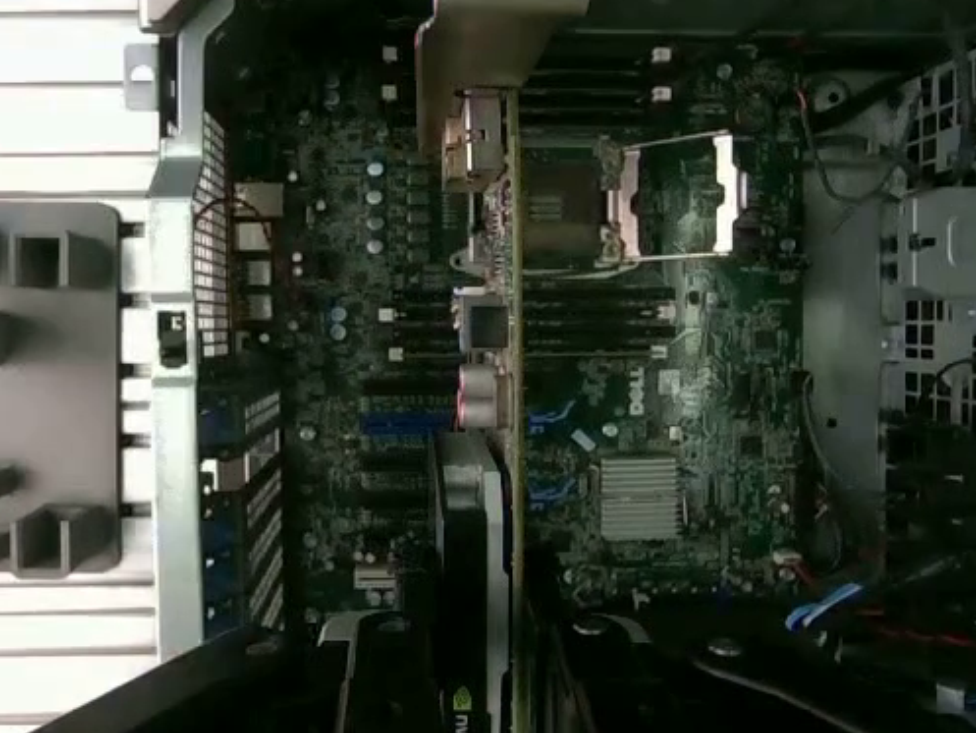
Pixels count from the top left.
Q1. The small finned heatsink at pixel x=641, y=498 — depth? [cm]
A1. 41.8 cm.

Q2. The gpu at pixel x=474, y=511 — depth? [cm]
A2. 13.3 cm.

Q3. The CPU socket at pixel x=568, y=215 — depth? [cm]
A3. 41.7 cm.

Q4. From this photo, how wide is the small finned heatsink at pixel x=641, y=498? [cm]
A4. My estimate is 4.4 cm.

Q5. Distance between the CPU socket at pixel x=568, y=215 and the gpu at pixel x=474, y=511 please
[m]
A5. Around 0.307 m, point to point.

